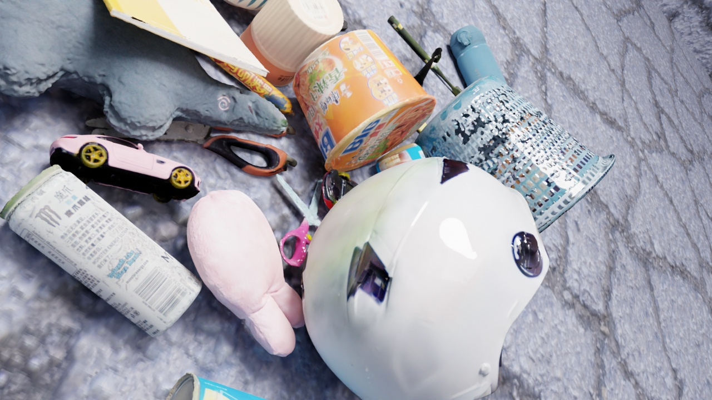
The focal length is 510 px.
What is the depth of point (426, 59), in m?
0.853
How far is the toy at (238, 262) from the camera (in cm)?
46.4
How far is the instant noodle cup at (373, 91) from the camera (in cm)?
60.3
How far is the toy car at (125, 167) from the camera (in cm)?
43.9
